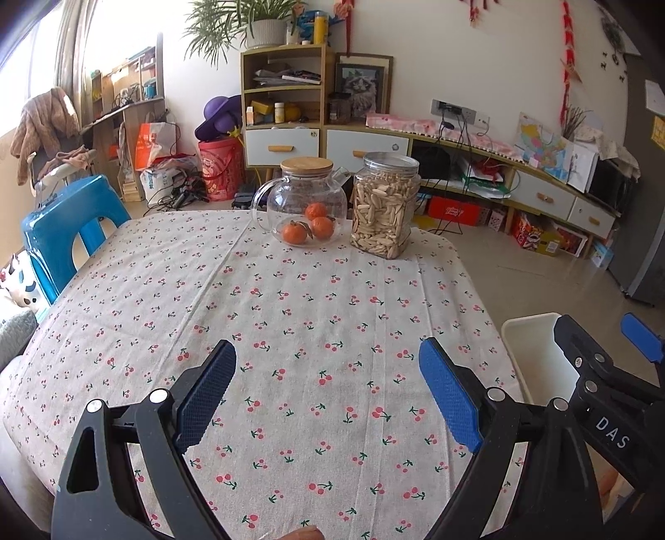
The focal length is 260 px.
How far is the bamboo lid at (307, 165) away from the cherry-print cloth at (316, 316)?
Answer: Straight line: 8.8 inches.
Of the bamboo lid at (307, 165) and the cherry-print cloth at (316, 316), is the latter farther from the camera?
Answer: no
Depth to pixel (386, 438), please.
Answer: Close to 7.6 inches.
